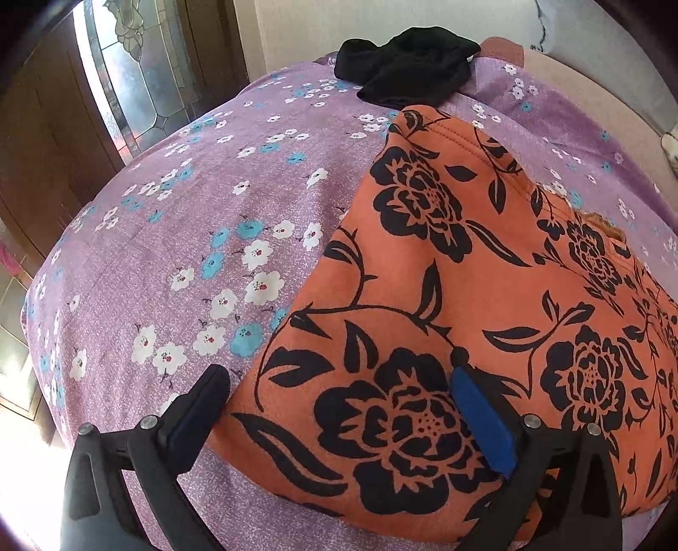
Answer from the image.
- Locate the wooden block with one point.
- I can't spot any wooden block.
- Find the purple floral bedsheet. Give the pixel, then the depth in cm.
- column 178, row 237, 19 centimeters
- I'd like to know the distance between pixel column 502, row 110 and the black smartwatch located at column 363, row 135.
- I'd need a view that shows the black smartwatch, and this one doesn't.
